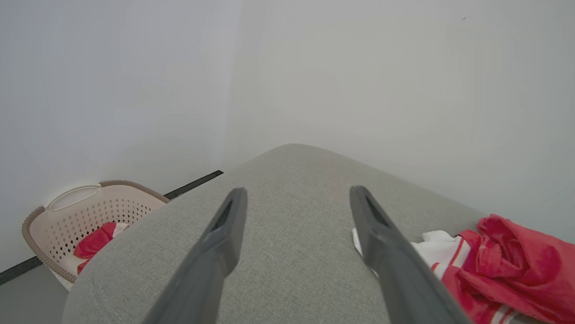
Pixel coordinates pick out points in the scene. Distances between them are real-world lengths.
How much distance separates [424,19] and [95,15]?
65.6 centimetres

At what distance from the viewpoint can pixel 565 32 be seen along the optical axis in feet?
1.43

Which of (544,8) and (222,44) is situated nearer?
(544,8)

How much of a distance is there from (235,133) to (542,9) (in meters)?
0.81

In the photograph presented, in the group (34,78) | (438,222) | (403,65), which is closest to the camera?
(438,222)

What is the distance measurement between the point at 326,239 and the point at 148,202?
55.7 cm

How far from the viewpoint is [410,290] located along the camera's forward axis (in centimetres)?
6.0

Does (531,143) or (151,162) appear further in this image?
(151,162)

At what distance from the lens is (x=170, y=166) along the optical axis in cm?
80.1

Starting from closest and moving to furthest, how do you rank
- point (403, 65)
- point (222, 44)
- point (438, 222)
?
point (438, 222)
point (403, 65)
point (222, 44)

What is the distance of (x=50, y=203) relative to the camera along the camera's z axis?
55.8 cm

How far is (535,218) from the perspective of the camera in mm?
574

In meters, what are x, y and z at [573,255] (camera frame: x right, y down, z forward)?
(0.298, 0.099, 0.242)

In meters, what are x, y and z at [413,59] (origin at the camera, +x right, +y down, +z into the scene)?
(0.286, -0.233, 0.561)

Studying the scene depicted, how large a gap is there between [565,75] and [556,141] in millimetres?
141

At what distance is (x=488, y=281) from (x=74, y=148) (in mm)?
749

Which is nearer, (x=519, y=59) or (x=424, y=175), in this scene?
(x=519, y=59)

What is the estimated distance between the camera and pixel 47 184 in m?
0.55

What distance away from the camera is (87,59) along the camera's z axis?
0.50 m

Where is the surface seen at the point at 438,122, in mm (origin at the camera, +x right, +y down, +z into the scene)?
(360, -94, 591)

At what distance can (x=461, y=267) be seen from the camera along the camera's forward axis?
272 millimetres

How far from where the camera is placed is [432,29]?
524 mm

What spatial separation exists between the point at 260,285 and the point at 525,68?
2.116 feet
